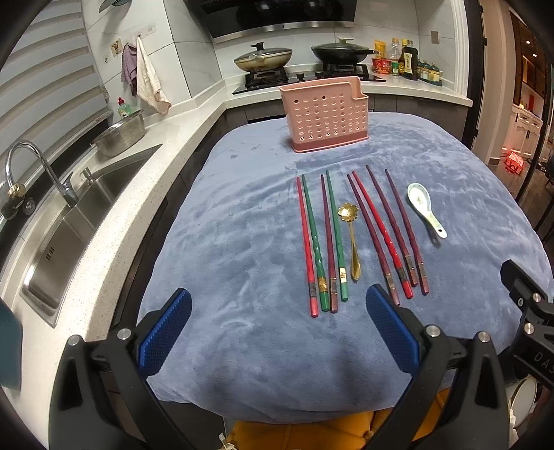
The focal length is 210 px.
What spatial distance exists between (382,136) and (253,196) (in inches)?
13.67

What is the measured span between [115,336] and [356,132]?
517 mm

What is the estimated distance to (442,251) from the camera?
218 millimetres

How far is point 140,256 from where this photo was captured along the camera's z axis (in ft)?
1.05

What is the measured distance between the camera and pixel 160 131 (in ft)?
2.31

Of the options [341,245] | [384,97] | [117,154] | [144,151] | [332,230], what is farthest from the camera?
[384,97]

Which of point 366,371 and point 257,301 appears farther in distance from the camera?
point 257,301

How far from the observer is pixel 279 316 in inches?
8.55

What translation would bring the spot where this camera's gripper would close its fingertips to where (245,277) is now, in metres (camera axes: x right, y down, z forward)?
(-0.038, 0.031, 0.125)

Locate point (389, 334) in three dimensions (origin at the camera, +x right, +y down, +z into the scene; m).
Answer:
(0.052, 0.051, 0.080)

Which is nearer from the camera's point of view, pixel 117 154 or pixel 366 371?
pixel 366 371

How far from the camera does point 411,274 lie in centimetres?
20.9

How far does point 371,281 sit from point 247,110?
0.89 meters

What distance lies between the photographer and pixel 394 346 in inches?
2.85

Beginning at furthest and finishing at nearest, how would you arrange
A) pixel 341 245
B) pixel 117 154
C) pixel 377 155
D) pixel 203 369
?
pixel 117 154 > pixel 377 155 > pixel 341 245 > pixel 203 369

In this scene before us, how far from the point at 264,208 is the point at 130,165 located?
0.54 m

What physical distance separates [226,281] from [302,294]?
0.10 meters

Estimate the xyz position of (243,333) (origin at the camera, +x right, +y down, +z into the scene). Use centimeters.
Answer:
(-3.6, 11.9, 20.9)

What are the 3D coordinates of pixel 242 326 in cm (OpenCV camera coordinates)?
(-3.8, 11.3, 21.5)

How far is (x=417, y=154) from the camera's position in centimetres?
36.8

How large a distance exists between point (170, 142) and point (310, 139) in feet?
1.37

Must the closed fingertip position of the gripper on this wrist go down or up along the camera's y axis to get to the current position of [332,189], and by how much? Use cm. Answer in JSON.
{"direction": "up", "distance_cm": 9.3}

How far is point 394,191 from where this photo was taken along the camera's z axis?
30.8 centimetres

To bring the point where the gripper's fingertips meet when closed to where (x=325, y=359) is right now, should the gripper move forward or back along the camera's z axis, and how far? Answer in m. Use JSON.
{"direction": "forward", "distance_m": 0.044}

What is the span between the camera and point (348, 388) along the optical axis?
14.7 centimetres

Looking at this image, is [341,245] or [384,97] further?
[384,97]

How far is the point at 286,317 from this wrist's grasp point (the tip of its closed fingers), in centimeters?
10.7
